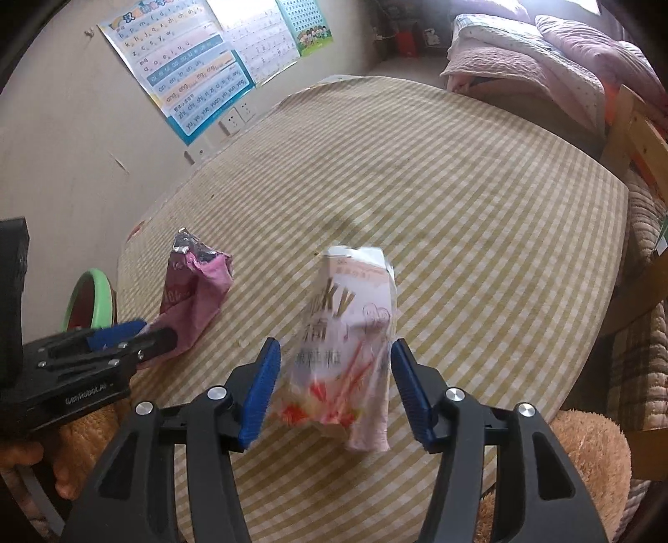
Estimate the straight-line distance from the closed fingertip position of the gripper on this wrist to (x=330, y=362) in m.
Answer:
0.025

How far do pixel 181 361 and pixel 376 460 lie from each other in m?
0.169

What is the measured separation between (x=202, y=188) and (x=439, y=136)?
0.998 ft

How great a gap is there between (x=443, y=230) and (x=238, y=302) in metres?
0.161

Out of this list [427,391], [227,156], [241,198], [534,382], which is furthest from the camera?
[227,156]

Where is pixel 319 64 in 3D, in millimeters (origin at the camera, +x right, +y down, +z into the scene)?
(-80, -1162, 1008)

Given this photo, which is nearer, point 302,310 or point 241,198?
point 302,310

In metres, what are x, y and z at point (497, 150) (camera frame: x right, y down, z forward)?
(0.154, -0.125, 0.185)

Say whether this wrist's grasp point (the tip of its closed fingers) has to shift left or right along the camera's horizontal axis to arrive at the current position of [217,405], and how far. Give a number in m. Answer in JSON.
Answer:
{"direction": "left", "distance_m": 0.038}

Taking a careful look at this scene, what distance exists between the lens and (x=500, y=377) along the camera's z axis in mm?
111

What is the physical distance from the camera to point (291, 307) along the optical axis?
0.570ft

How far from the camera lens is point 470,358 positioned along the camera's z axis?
4.82 inches

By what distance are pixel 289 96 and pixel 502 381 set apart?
1.551ft

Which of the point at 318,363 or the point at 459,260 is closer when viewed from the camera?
the point at 318,363

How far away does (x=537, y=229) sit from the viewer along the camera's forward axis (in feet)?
0.459

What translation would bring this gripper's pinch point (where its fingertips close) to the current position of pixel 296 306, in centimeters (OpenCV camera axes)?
(-2.7, -2.0, 4.3)

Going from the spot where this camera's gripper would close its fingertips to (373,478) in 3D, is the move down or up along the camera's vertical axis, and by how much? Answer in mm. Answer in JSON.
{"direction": "down", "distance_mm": 69}

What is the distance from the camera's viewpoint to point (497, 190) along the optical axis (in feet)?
0.544

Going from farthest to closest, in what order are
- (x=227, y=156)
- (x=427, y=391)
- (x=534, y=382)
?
1. (x=227, y=156)
2. (x=534, y=382)
3. (x=427, y=391)

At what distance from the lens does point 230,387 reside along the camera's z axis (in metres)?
0.081

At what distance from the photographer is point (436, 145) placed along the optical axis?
0.683ft

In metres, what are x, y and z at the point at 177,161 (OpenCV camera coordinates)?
(-0.480, -0.366, 0.614)

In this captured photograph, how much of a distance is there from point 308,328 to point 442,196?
0.475 feet

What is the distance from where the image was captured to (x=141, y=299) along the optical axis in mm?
240

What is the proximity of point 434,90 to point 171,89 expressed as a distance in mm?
735

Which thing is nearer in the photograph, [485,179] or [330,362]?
[330,362]

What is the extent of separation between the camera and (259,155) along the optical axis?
11.52 inches
